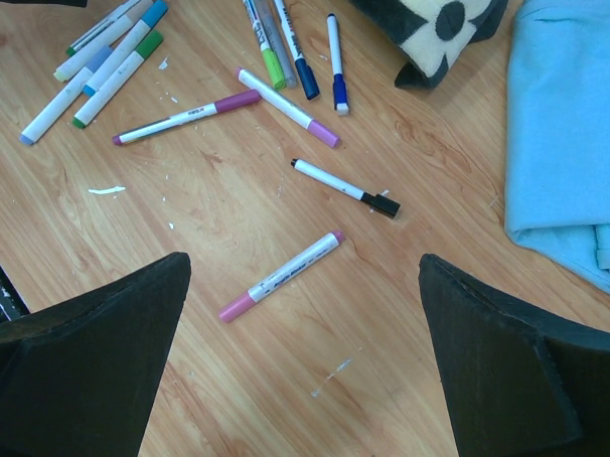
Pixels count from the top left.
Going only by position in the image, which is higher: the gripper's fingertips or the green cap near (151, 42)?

The green cap near (151, 42).

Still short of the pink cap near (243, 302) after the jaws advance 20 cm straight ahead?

No.

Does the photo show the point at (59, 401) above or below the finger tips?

Below.

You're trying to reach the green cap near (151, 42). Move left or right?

left

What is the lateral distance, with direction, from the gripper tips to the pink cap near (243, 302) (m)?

0.056 to the left

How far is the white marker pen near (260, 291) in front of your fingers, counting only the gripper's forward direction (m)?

0.079

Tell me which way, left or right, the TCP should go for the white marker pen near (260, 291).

left

